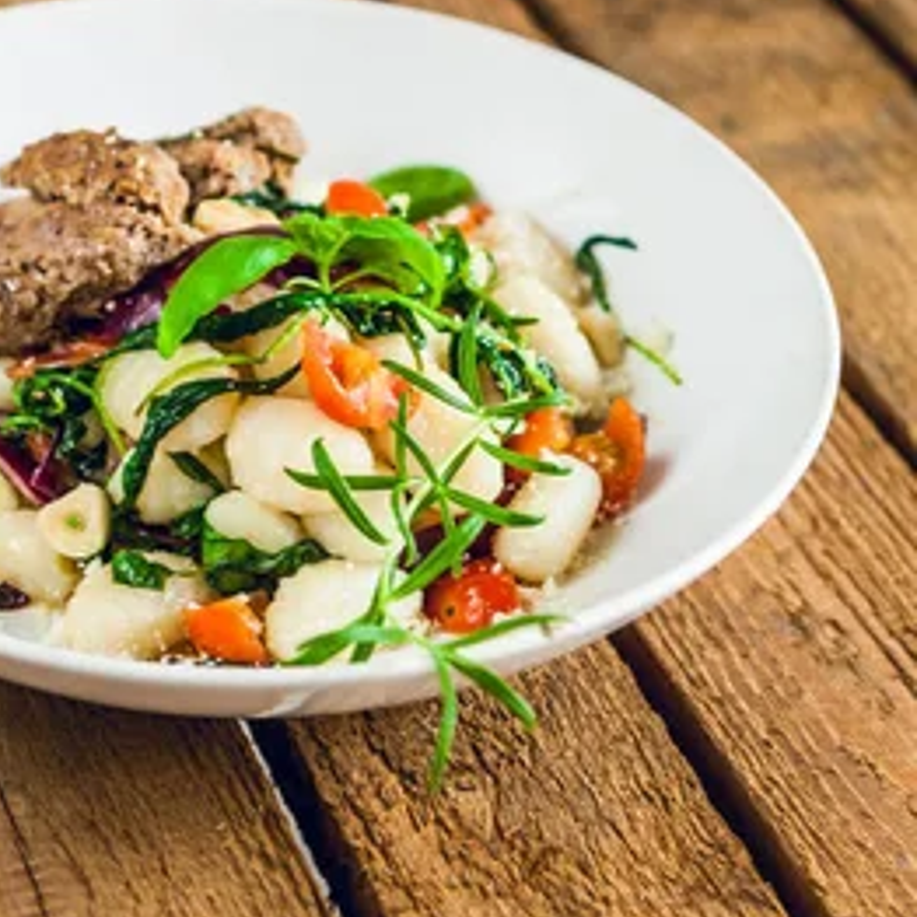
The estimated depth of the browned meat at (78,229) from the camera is 85 centimetres.
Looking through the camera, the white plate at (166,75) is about 97 centimetres away.
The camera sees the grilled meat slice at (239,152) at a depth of 89 centimetres.
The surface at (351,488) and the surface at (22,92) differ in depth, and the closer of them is the surface at (351,488).
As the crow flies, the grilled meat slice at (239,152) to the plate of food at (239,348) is 8 centimetres.
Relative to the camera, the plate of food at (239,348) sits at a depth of 82 centimetres.
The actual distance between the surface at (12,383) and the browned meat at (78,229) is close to 4 centimetres.
